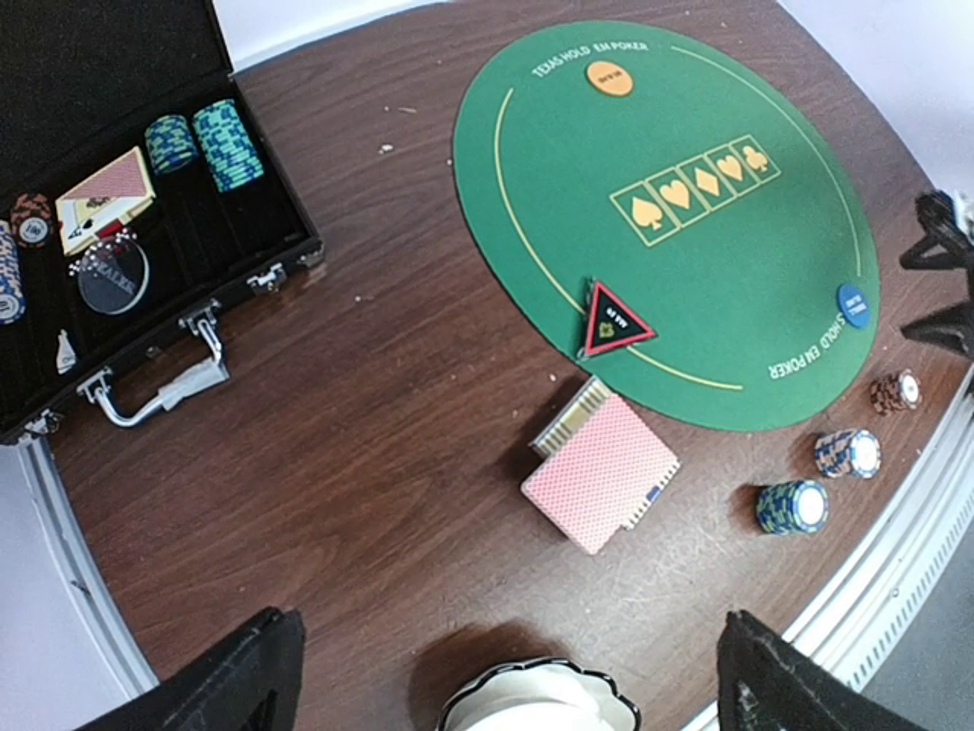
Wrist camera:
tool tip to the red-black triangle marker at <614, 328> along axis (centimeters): 30
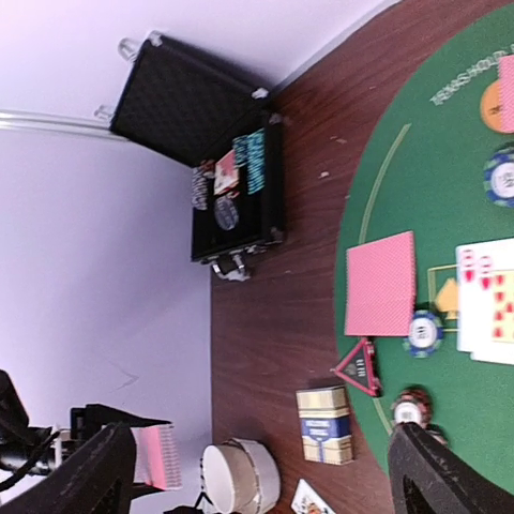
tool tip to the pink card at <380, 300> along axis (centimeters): 23
